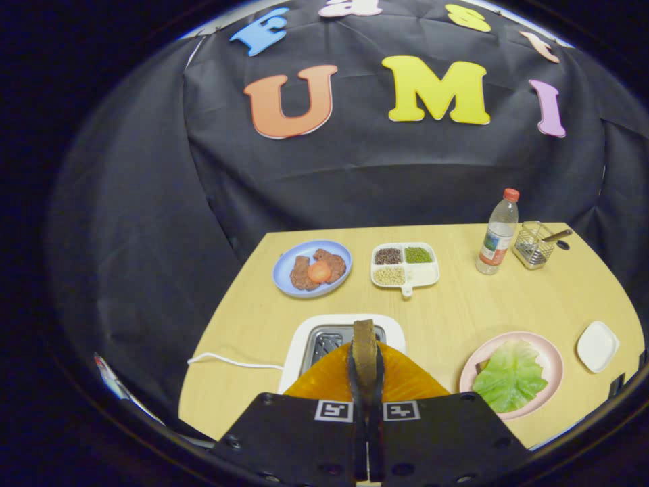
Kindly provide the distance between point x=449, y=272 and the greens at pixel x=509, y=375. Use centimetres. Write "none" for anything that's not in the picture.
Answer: 31.6
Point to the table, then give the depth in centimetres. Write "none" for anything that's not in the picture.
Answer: x=448, y=311, 35.9 cm
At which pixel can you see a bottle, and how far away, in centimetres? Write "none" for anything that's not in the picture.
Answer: x=497, y=233, 34.2 cm
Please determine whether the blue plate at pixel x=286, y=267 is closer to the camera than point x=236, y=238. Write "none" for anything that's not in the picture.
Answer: Yes
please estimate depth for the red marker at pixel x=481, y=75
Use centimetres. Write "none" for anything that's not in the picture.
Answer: none
